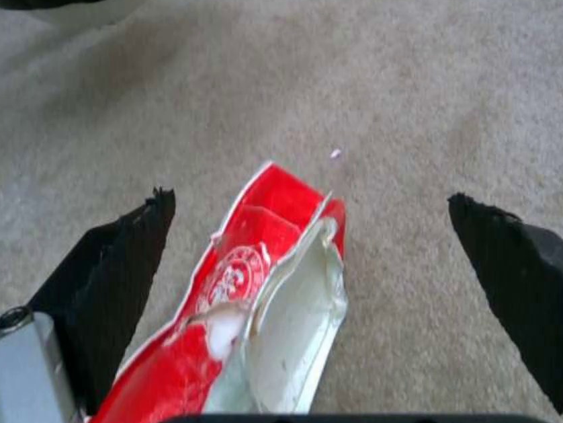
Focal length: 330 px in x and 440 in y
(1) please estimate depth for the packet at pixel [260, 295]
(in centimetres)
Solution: 12.3 cm
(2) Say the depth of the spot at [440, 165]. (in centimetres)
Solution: 26.6 cm
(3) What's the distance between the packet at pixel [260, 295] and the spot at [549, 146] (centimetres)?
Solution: 28.9 cm
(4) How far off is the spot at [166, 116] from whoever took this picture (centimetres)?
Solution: 31.2 cm
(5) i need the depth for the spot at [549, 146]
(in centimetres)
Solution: 27.3 cm
